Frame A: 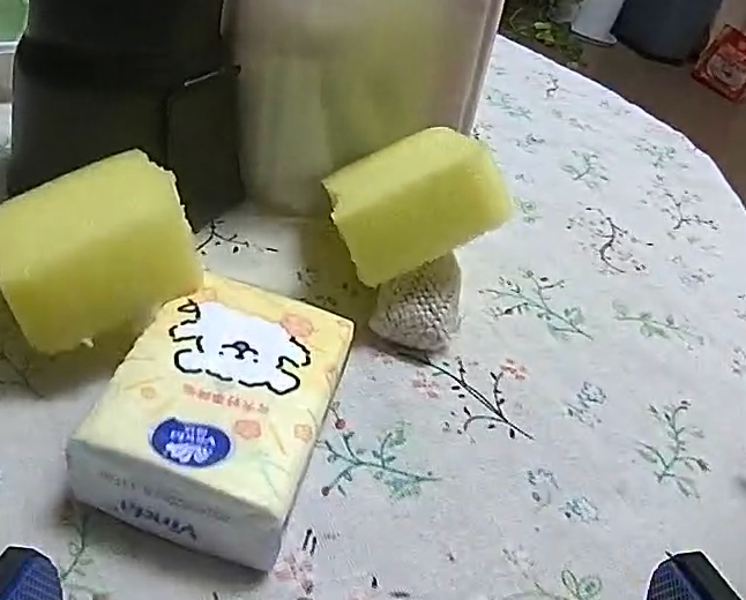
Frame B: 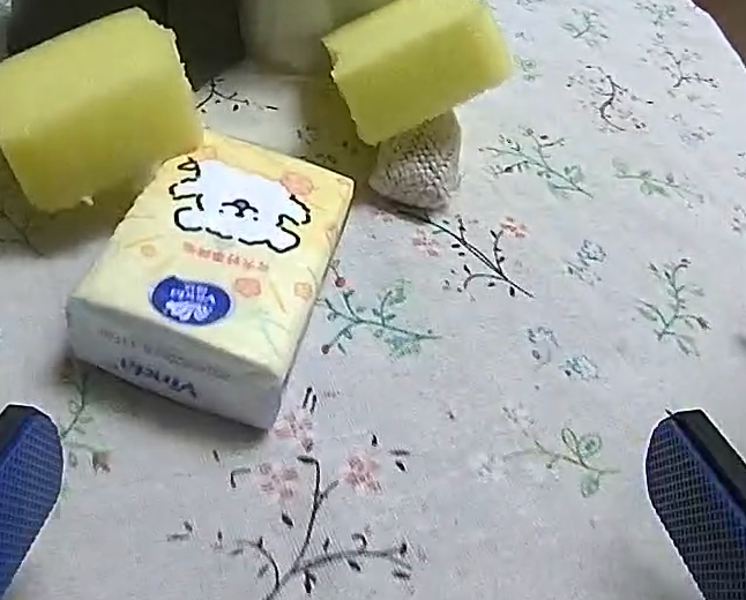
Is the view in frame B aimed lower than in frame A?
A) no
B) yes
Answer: B) yes
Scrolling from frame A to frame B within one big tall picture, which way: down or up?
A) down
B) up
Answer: A) down
